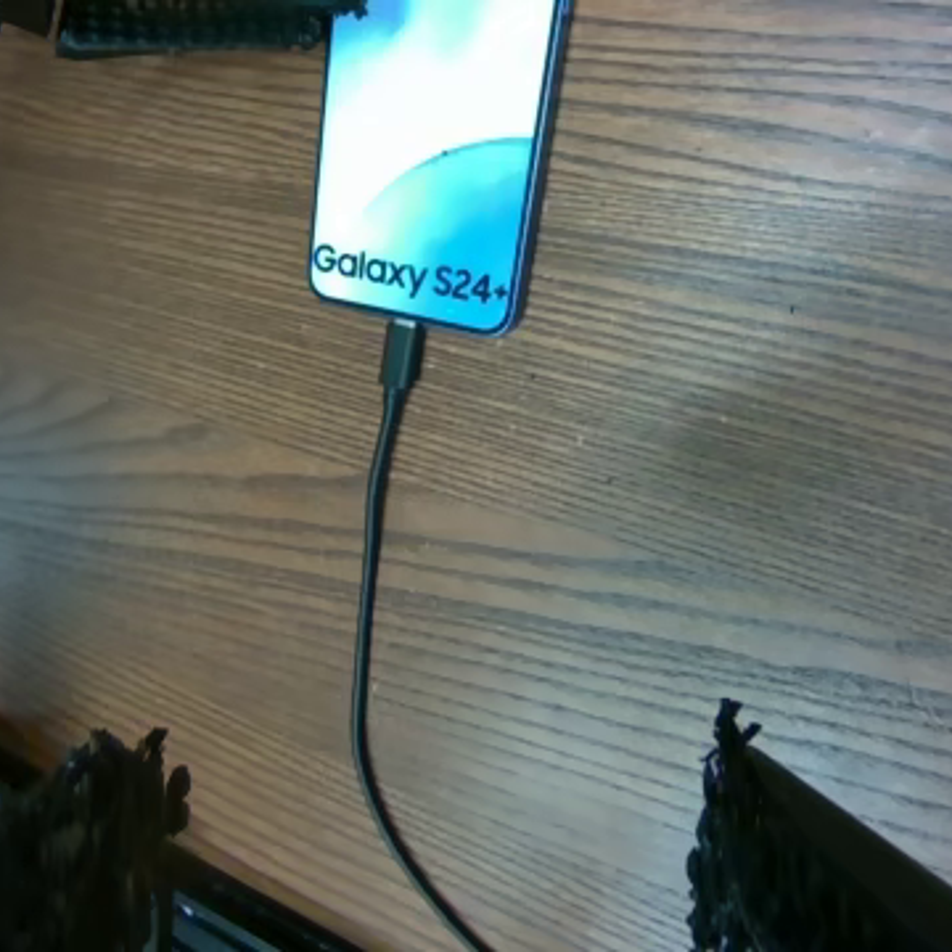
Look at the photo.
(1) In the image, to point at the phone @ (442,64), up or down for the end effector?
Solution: up
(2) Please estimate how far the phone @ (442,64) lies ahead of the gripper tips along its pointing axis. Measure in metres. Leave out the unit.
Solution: 0.202
